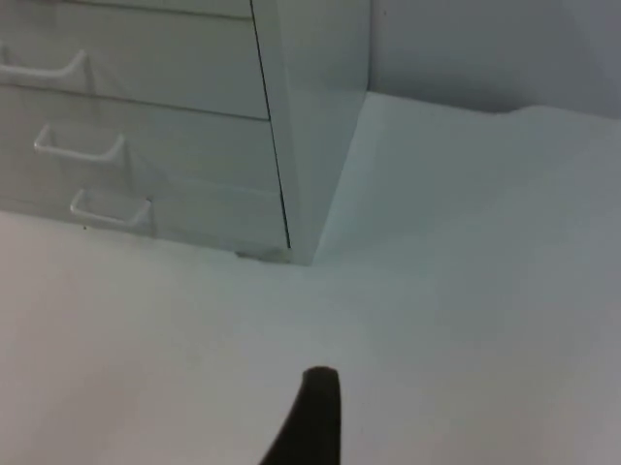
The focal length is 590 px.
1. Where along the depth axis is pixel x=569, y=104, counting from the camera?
64.0 cm
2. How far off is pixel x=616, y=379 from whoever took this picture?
46.3 cm
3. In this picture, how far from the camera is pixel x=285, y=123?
39.9 cm
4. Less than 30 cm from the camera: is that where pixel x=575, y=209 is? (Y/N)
N
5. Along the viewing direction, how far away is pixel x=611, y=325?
49.1 cm
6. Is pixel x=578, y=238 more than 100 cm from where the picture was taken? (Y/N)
N
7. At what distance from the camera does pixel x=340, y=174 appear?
60.1 cm
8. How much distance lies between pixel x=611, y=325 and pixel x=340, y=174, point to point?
28.0 cm
